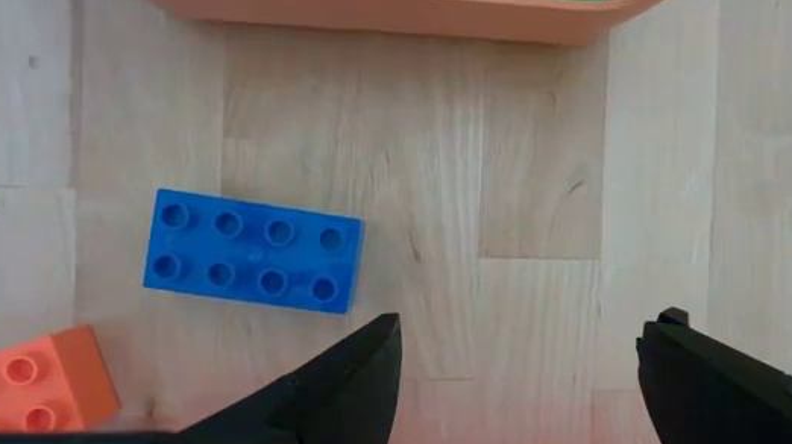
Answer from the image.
Does the orange block lie on the left-hand or right-hand side of the gripper?
left
Give the up/down error between the gripper's forward axis and the orange block, measured in the wrist camera view.
down: 3.4 cm
How far forward along the gripper's pointing direction does the blue studded plastic brick sit relative to the gripper's fingertips?
4.6 cm
do i go right to grab the blue studded plastic brick? Answer yes or no.
no
How far does the orange block lie from the point of view of this shot?
14.7 cm
The blue studded plastic brick: how far above or below the gripper axis, as the wrist camera sees it?
up: 0.1 cm
